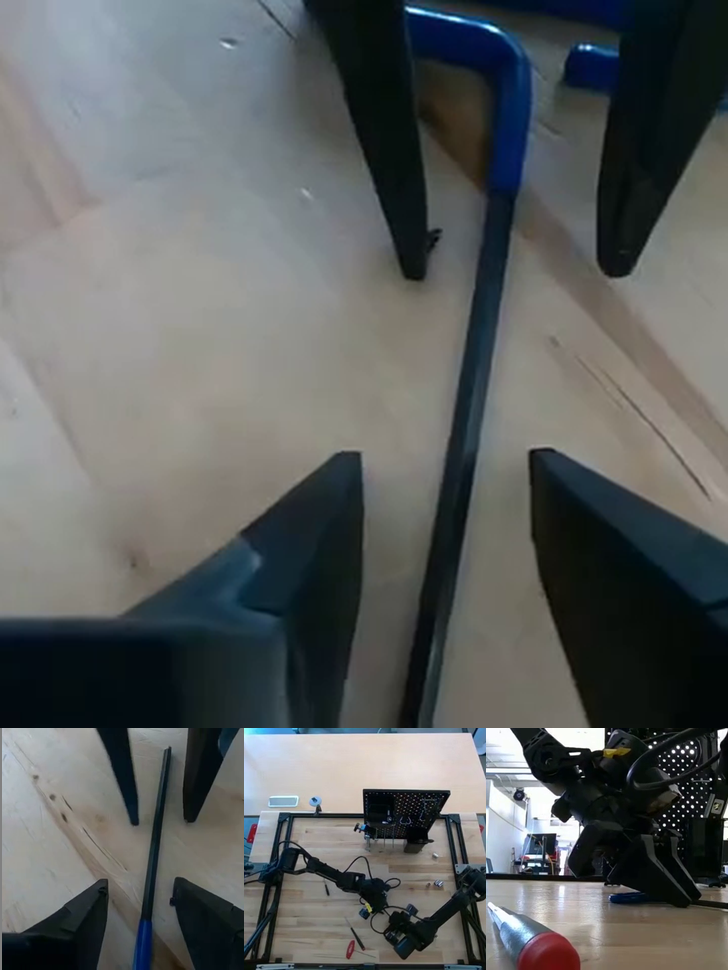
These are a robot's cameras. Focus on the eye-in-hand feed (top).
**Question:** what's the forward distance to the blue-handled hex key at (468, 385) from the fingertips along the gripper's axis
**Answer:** 0.5 in.

